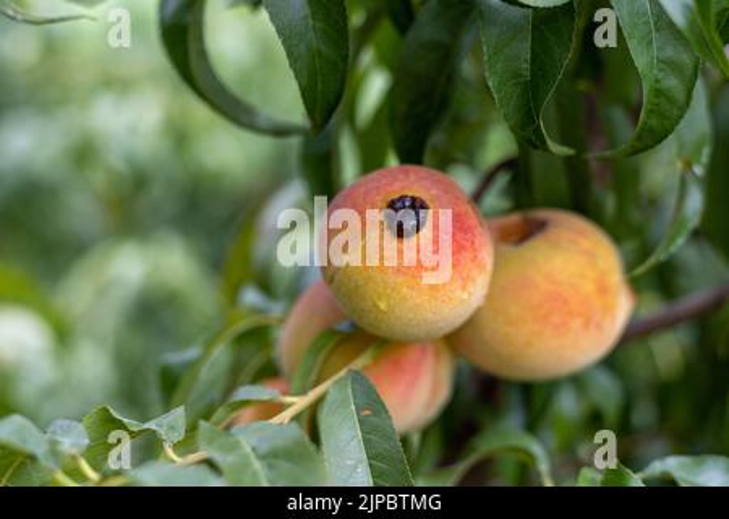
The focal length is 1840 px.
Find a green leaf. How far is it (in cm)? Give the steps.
Location: (689, 180)
Edges: (647, 271), (702, 83)
Span in the image = sqrt((702 - 647)^2 + (271 - 83)^2) = 196 px
Actual span ≈ 7.3 cm
Distance from the camera = focal length * actual span / span in the image = 1840 * 7.3 / 196 = 68.5 cm
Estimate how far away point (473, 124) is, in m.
0.820
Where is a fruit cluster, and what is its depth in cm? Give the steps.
Location: (472, 312)
Edges: (287, 318), (624, 279)
Span in the image = sqrt((624 - 287)^2 + (318 - 279)^2) = 339 px
Actual span ≈ 12.5 cm
Distance from the camera = focal length * actual span / span in the image = 1840 * 12.5 / 339 = 67.8 cm
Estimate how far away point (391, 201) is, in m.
0.614
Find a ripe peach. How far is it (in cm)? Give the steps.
Location: (548, 299)
Edges: (499, 375), (593, 224)
Span in the image = sqrt((593 - 499)^2 + (375 - 224)^2) = 178 px
Actual span ≈ 6.6 cm
Distance from the camera = focal length * actual span / span in the image = 1840 * 6.6 / 178 = 68.2 cm
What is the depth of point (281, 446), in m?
0.531
